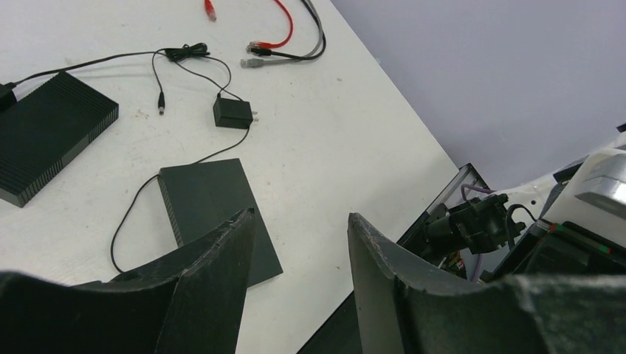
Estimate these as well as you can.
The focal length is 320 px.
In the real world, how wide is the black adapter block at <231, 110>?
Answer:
5 cm
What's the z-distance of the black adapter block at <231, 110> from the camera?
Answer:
45 cm
